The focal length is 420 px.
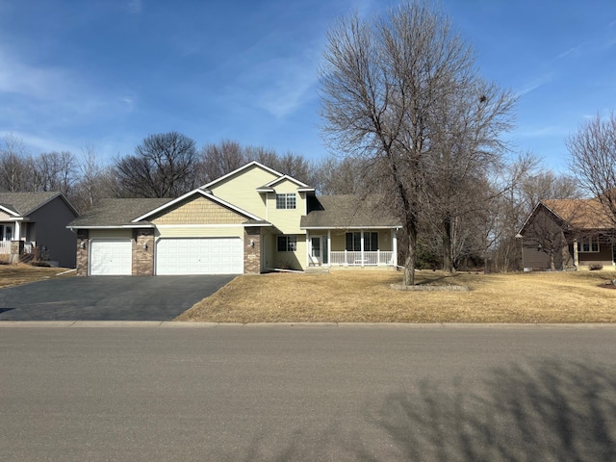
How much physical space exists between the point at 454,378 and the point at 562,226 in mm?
25868

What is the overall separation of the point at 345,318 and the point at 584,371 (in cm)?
557

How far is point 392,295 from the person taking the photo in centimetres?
1436

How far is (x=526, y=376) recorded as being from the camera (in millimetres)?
5789

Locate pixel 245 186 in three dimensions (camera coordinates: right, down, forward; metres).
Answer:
(-4.19, -3.02, 28.44)

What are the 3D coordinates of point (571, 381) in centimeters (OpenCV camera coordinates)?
(347, 199, 555)

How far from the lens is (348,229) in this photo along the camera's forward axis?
86.3ft

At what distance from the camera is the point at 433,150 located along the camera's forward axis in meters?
15.1

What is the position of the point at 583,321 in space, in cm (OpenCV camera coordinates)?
(668, 220, 1020)

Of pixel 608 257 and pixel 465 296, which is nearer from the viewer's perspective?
pixel 465 296

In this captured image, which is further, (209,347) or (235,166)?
(235,166)

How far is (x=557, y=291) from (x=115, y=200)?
86.1ft

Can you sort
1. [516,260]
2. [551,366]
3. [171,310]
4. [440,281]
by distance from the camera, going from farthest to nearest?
[516,260] → [440,281] → [171,310] → [551,366]

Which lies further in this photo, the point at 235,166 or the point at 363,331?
the point at 235,166

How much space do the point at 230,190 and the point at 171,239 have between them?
641cm

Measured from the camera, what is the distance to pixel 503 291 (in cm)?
1556

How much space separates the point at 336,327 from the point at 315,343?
1.86m

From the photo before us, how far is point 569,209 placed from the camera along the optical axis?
2800 centimetres

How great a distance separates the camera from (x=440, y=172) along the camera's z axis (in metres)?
15.0

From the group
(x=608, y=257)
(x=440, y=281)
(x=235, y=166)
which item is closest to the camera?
(x=440, y=281)

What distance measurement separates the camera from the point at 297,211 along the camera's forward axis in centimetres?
2794

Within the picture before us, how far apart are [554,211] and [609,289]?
13023 millimetres

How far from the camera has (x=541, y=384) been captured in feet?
17.9
